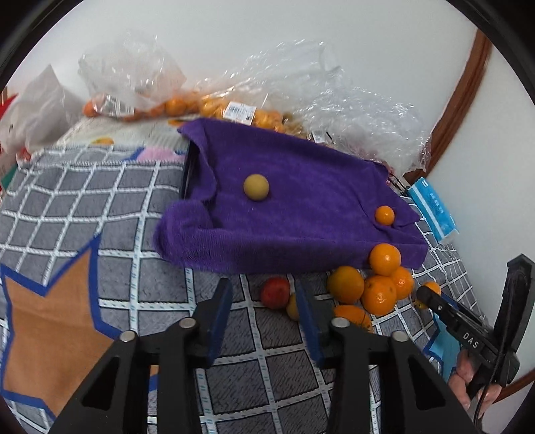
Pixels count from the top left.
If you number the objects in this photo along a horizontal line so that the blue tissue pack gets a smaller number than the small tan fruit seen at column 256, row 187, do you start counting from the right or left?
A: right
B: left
A
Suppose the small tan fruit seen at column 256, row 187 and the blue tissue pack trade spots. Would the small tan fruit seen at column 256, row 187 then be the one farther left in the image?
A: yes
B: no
B
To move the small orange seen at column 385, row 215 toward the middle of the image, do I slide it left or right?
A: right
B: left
B
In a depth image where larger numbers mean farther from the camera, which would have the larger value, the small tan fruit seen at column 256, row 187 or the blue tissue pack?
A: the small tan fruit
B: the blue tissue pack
B
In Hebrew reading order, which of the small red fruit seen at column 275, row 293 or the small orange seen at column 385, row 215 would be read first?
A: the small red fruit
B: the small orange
B
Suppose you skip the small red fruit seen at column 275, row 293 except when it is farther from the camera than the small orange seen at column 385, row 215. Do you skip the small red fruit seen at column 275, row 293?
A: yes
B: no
A
